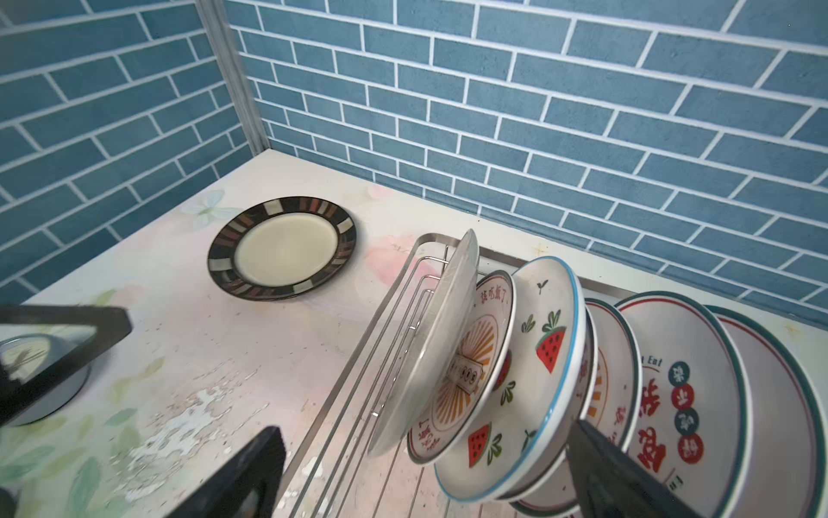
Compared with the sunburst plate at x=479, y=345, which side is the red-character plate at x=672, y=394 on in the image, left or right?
right

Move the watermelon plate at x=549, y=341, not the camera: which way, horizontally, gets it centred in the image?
left

